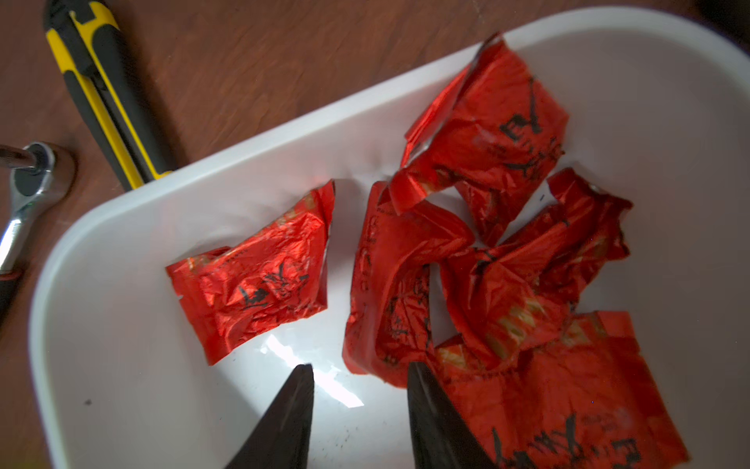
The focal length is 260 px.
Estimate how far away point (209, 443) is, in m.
0.150
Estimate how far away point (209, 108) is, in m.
0.153
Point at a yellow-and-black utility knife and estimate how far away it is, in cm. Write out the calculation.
Location: (84, 36)
Edges: (74, 101), (135, 76)
Apparent size = √((135 − 74)² + (101 − 76)²) = 66 px
Actual size ≈ 4.0 cm
Distance = focal length × actual size ÷ apparent size = 260 × 4.0 ÷ 66 = 15.8 cm
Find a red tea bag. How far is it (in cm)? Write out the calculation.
Location: (514, 287)
Edges: (458, 331), (626, 200)
Apparent size = √((626 − 458)² + (331 − 200)²) = 213 px
Actual size ≈ 10.0 cm
Distance = focal length × actual size ÷ apparent size = 260 × 10.0 ÷ 213 = 12.2 cm
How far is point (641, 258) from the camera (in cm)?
12.8
